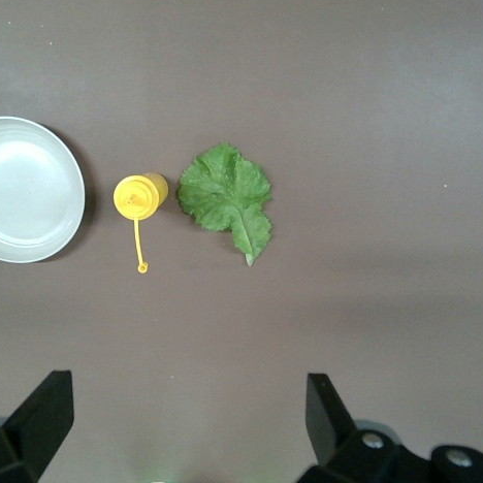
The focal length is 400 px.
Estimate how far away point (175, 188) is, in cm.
56.1
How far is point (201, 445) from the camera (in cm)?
64.0
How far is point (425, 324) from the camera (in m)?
0.59
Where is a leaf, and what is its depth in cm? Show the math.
Location: (224, 189)
Edge pixels: (191, 164), (270, 229)
Size in the image = √((270 − 191)² + (229 − 164)²) = 102 px
True size ≈ 14.1 cm
Distance = focal length × true size / size in the image = 400 × 14.1 / 102 = 55.3 cm
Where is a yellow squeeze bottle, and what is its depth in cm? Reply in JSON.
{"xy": [139, 194], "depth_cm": 41.0}
